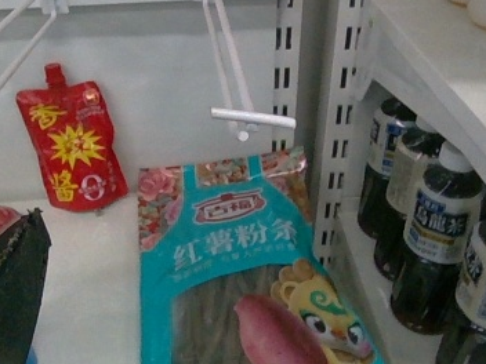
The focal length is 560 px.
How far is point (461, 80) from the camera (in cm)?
40.1
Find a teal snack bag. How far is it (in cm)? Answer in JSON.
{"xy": [254, 346], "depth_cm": 43.5}
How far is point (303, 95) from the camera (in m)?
0.667
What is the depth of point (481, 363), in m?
0.467
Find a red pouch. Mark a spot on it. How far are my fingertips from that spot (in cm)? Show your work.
Where the fingertips would meet: at (271, 243), depth ≈ 10.0 cm
Red pouch: at (69, 127), depth ≈ 61.2 cm
Ahead = object depth - fingertip depth = 61.2 - 10.0 = 51.2 cm
Right of the fingertips ≈ -17.7 cm
Down from the fingertips ≈ -1.2 cm
Straight-line distance = sqrt(ahead^2 + right^2 + down^2) = sqrt(51.2^2 + (-17.7)^2 + (-1.2)^2) = 54.2 cm
